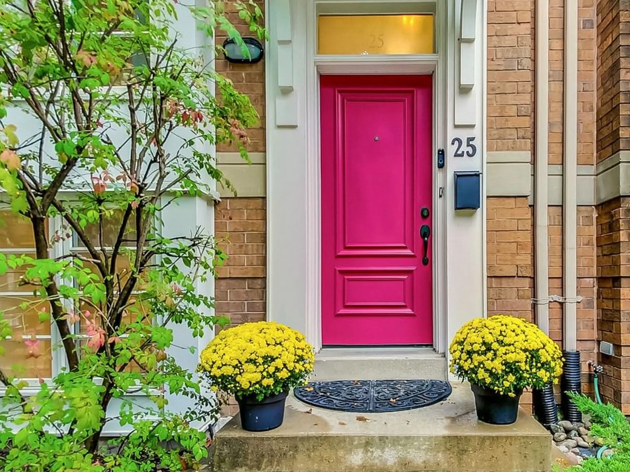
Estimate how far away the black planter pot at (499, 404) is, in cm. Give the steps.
Edge pixels: (472, 392), (521, 393)
Physical size ≈ 25.6 cm
Size in pixels = sqrt((521 - 472)^2 + (393 - 392)^2) = 49 px
Focal length ≈ 480 px
Depth = focal length * physical size / size in pixels = 480 * 25.6 / 49 = 250.8 cm
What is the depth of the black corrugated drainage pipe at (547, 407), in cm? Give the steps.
Edge pixels: (543, 387), (551, 430)
Physical size ≈ 29.1 cm
Size in pixels = sqrt((551 - 543)^2 + (430 - 387)^2) = 44 px
Depth = focal length * physical size / size in pixels = 480 * 29.1 / 44 = 317.5 cm
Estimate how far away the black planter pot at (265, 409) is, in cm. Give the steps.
Edge pixels: (237, 400), (286, 400)
Physical size ≈ 25.0 cm
Size in pixels = 286 - 237 = 49 px
Depth = focal length * physical size / size in pixels = 480 * 25.0 / 49 = 244.9 cm
